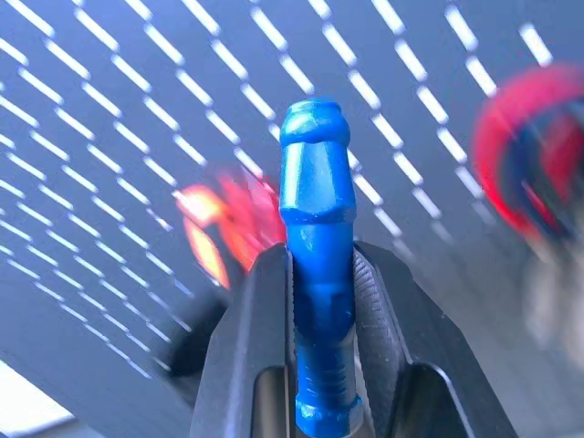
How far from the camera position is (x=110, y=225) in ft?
0.62

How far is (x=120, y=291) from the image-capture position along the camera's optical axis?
205 mm

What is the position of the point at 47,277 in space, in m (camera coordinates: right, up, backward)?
(-0.142, -0.034, -0.205)

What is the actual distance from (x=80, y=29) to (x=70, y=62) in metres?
0.01

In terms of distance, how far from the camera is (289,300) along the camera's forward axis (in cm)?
6.9

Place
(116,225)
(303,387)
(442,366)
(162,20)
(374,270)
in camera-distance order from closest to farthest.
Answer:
1. (442,366)
2. (374,270)
3. (303,387)
4. (162,20)
5. (116,225)

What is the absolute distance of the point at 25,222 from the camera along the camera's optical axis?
0.631ft

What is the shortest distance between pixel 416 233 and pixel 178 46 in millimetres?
135

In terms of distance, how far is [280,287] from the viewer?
73 mm

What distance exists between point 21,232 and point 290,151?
18.3 centimetres

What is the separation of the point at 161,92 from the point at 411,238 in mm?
133

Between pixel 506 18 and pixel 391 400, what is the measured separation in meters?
0.14

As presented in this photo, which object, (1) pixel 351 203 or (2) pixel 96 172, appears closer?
(1) pixel 351 203

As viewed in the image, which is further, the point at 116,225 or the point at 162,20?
the point at 116,225

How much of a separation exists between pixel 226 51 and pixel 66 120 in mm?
85

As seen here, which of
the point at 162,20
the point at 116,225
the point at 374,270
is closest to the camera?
the point at 374,270

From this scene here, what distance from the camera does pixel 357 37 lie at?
0.470 ft

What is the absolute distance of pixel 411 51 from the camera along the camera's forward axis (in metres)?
0.14

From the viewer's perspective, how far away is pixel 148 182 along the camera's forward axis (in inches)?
6.95

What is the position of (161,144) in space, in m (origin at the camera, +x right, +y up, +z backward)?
(-0.062, 0.036, -0.168)

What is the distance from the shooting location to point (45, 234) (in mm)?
194

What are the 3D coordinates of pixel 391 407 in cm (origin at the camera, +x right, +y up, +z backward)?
(1.8, -3.3, -6.3)

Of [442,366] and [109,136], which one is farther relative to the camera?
[109,136]
